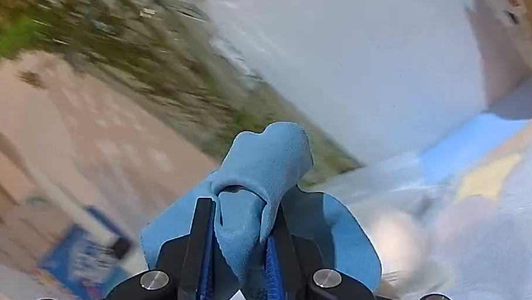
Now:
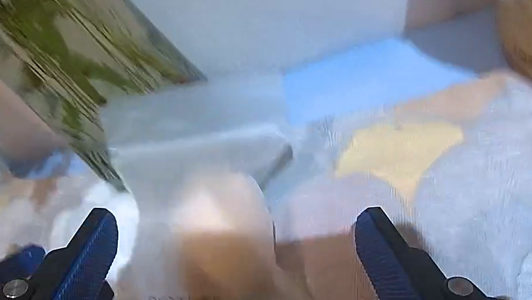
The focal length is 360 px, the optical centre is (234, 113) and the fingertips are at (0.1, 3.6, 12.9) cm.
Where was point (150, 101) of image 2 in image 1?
[343, 180]
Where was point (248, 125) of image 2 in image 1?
[401, 184]
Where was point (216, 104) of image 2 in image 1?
[380, 176]
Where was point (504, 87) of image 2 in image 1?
out of view
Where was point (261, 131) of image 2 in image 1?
[408, 187]
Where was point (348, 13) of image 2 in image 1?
[449, 104]
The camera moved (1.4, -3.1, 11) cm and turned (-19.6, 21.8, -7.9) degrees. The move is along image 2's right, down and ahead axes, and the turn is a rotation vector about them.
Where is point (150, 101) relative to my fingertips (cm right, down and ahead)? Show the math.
Same point in image 1: (343, 180)
Lens distortion: too large to triangulate
Estimated depth: about 15.3 cm
Right of the camera = (x - centre x) * depth / focal length = (150 - 234) * 15.3 / 360 = -3.6 cm
Down from the camera = (y - centre y) * depth / focal length = (101 - 113) * 15.3 / 360 = -0.5 cm
Offset = (right, down, depth) - fingertips = (-3.6, -0.5, 15.3) - (0.1, 3.6, 12.9) = (-3.7, -4.1, 2.4) cm
Between the fingers? no
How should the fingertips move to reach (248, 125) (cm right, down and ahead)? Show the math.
Same point in image 1: (401, 184)
Lens distortion: too large to triangulate
Estimated depth: about 14.6 cm
Right of the camera = (x - centre x) * depth / focal length = (248 - 234) * 14.6 / 360 = 0.6 cm
Down from the camera = (y - centre y) * depth / focal length = (125 - 113) * 14.6 / 360 = 0.5 cm
Offset = (right, down, depth) - fingertips = (0.6, 0.5, 14.6) - (0.1, 3.6, 12.9) = (0.5, -3.1, 1.7) cm
Between the fingers? no
